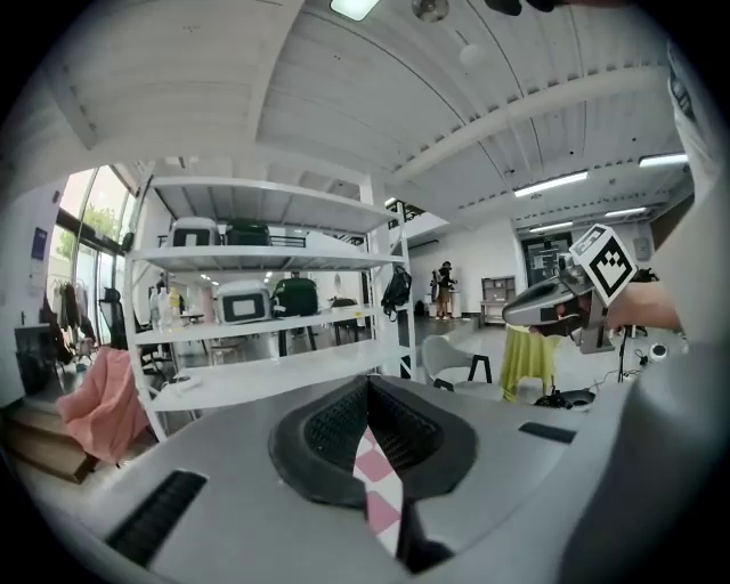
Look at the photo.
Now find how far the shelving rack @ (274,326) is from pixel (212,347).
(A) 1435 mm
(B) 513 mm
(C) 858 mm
A

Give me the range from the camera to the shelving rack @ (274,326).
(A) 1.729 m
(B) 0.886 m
B

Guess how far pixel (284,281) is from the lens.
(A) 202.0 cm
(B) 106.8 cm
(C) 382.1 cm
B

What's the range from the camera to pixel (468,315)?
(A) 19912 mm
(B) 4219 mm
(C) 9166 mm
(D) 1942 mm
B

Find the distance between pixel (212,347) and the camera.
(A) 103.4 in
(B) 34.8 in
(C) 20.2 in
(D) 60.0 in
D

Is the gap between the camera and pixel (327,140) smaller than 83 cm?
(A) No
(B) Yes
A

